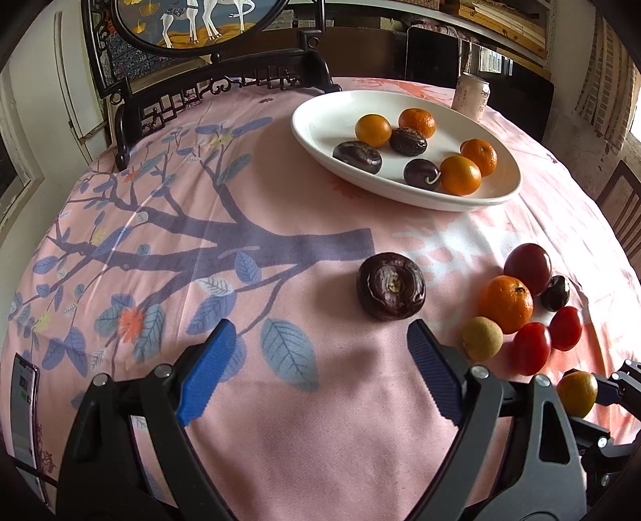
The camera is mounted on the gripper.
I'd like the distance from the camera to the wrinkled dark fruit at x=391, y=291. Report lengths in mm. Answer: around 126 millimeters
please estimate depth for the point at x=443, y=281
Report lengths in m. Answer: around 0.147 meters
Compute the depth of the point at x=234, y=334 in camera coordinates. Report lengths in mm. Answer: around 118 millimeters
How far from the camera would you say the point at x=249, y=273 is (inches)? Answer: around 6.0 inches
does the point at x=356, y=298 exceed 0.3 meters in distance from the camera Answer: no
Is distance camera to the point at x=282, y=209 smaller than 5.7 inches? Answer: no
